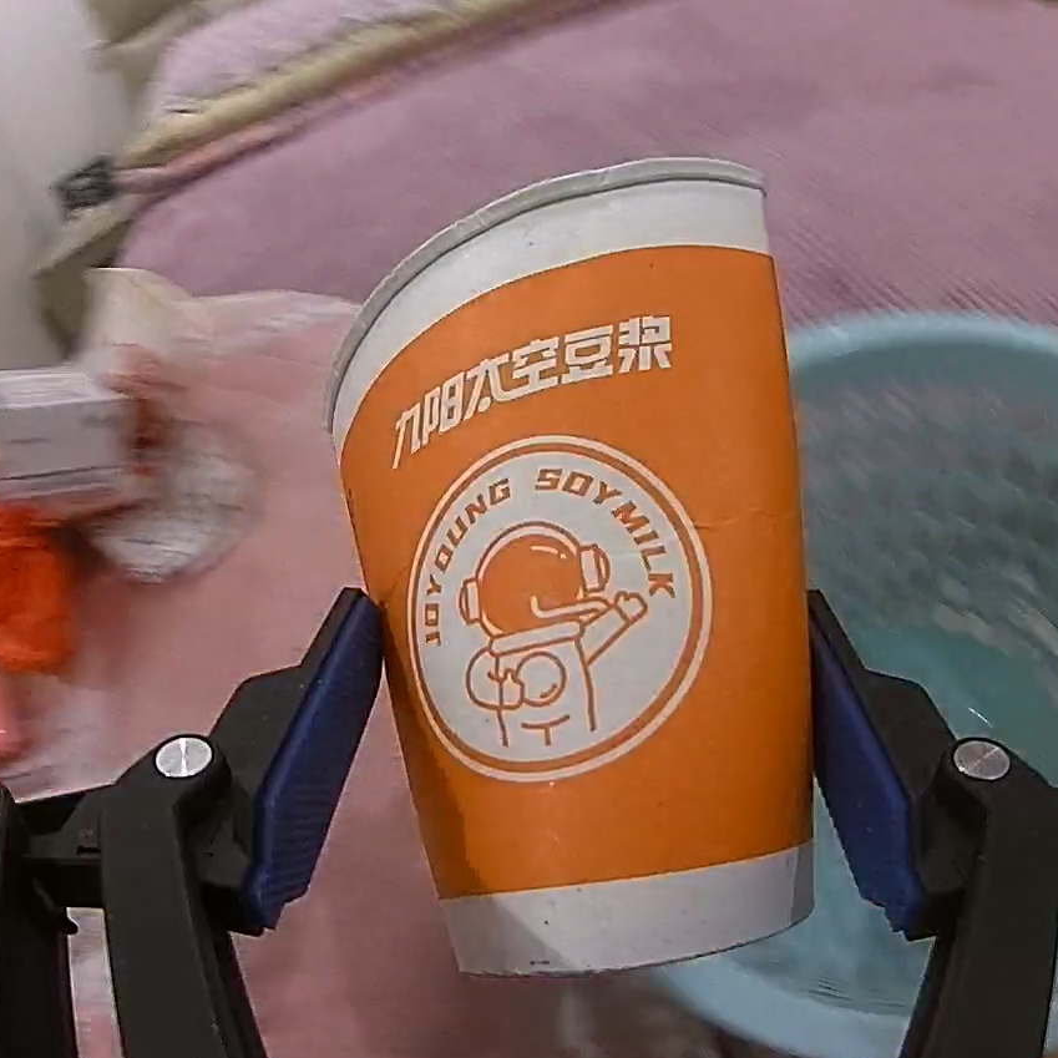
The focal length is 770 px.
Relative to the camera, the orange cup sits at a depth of four inches.
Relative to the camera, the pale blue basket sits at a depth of twelve inches.
